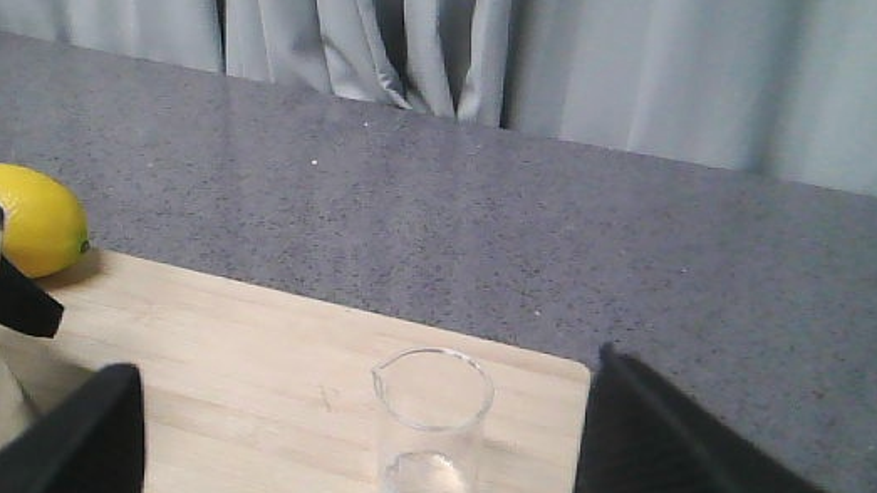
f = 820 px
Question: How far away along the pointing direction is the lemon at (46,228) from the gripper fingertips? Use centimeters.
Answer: 32.6

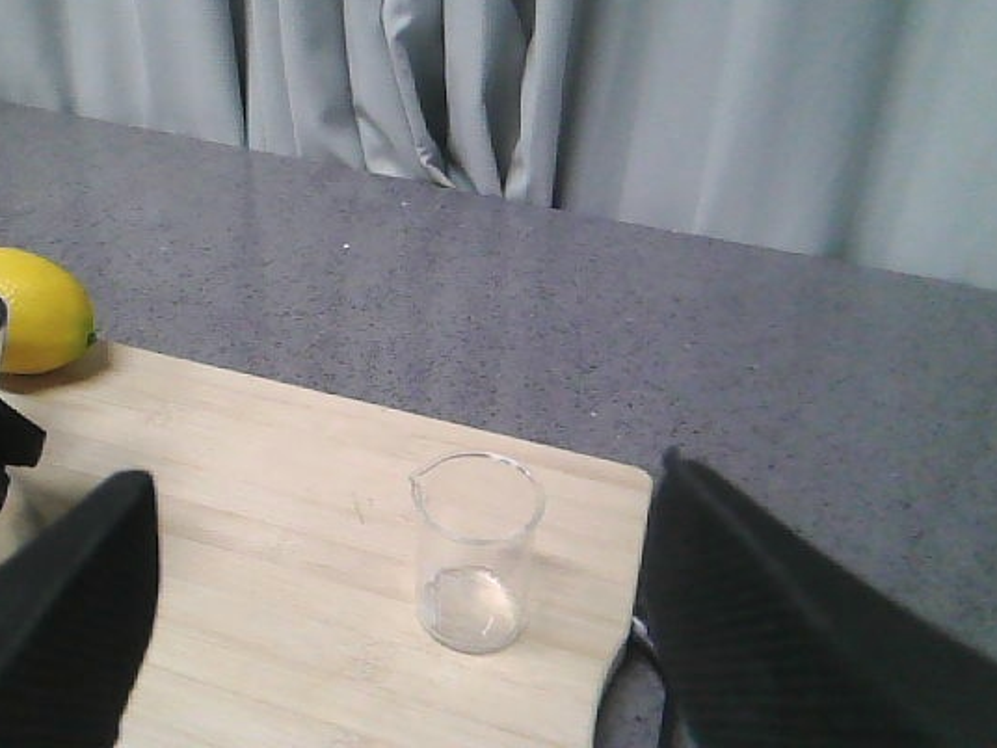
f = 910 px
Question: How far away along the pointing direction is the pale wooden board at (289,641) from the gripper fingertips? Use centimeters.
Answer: 17.9

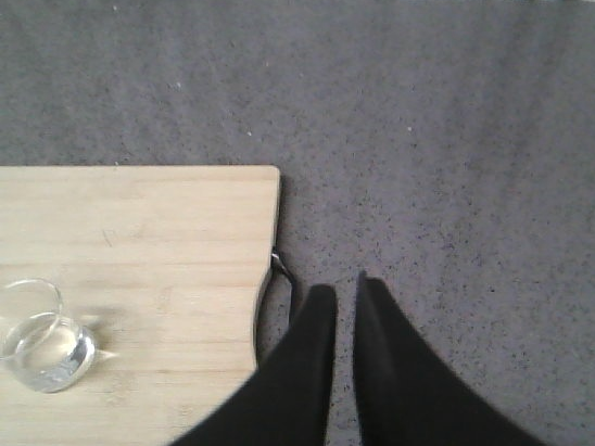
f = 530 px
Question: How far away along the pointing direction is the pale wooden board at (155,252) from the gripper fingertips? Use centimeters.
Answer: 25.3

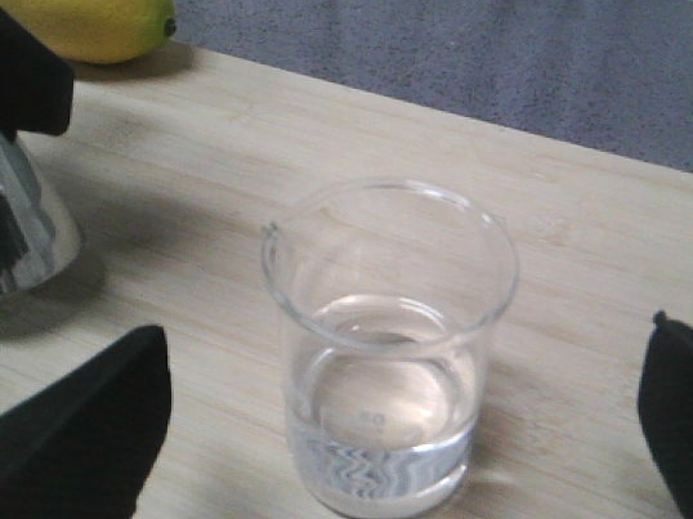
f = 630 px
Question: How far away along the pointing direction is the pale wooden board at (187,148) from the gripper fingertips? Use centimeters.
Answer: 14.1

